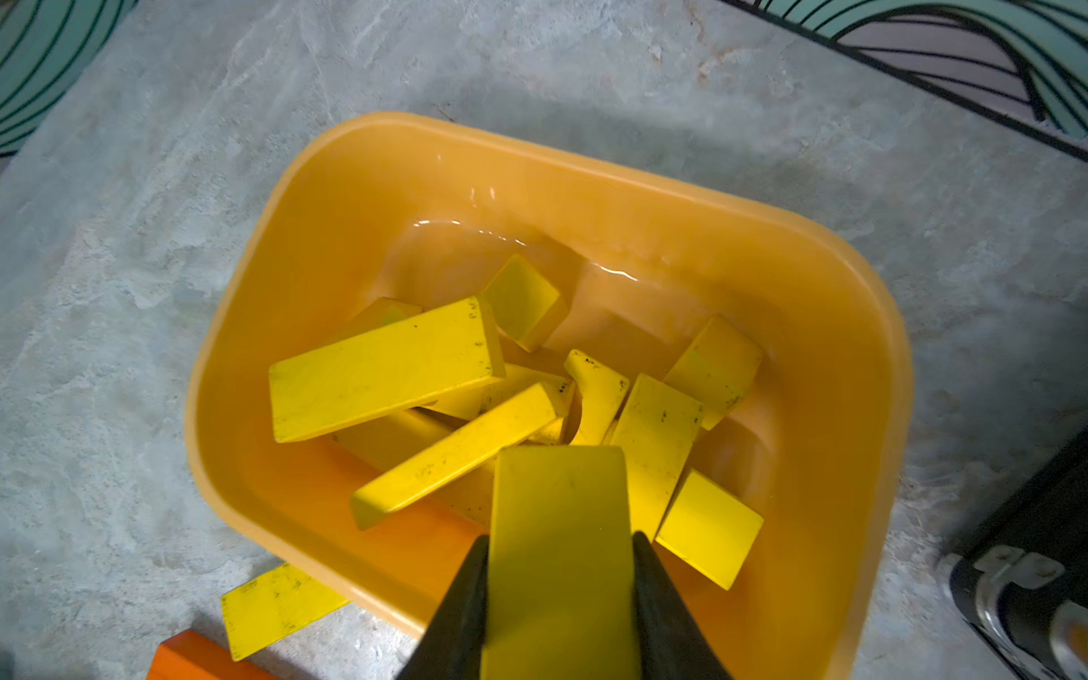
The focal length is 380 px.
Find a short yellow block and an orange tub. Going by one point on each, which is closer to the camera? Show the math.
Short yellow block: pixel (708, 532), depth ≈ 14.6 cm
Orange tub: pixel (406, 204), depth ≈ 21.2 cm
Depths: 14.6 < 21.2
Answer: short yellow block
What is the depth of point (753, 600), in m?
0.147
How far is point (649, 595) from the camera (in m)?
0.073
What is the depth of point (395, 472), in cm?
15.5
